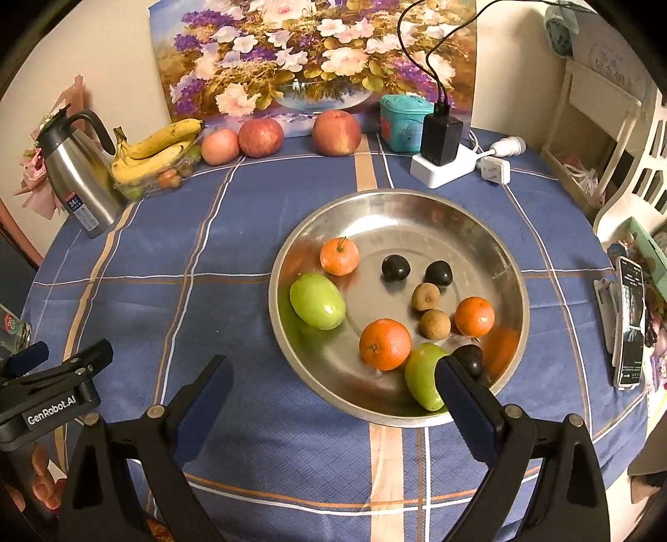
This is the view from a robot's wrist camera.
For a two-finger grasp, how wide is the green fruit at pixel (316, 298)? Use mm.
Looks like 50 mm.
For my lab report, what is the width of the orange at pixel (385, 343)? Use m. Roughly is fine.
Roughly 0.04 m.
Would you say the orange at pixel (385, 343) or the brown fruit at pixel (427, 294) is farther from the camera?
The brown fruit is farther.
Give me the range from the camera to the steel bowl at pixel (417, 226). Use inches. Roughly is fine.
11 in, roughly.
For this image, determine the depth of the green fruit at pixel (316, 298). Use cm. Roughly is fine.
Estimated at 20 cm.
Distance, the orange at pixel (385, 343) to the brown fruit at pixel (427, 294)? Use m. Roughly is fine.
Roughly 0.06 m in a straight line.
